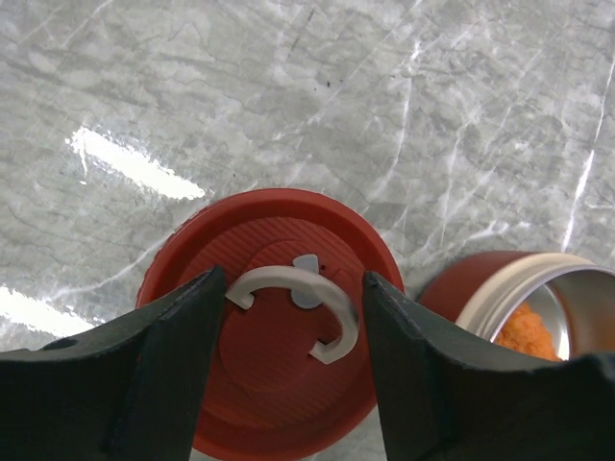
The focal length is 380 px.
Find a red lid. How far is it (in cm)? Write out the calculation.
Location: (276, 403)
Opposite edges: (231, 197), (331, 443)
Apparent span = sqrt((331 - 231)**2 + (443 - 197)**2) = 266 px
True span ~ 11.4 cm
Depth = focal length * true span / apparent span = 380 * 11.4 / 266 = 16.3 cm
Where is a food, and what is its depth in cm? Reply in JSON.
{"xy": [524, 333], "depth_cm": 17.4}
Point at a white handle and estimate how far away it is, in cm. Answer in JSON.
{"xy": [289, 278], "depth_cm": 14.9}
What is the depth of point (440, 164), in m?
0.195
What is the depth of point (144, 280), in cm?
14.1
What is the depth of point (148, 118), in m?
0.155
